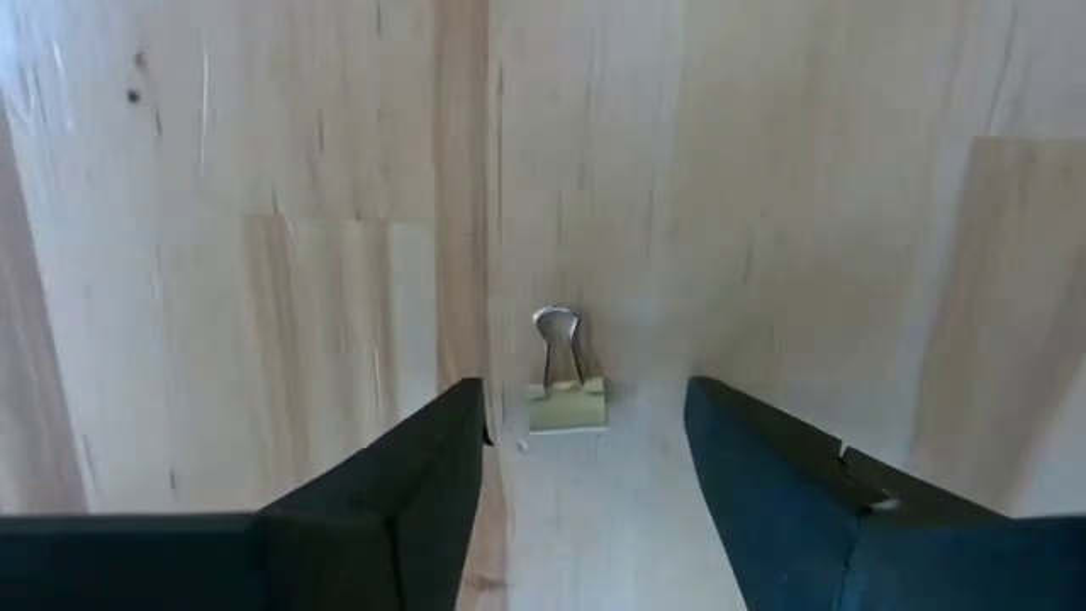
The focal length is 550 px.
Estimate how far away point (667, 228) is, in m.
0.105
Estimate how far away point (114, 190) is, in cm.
11.5
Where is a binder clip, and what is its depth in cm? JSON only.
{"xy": [567, 401], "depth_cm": 11.5}
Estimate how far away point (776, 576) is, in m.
0.073
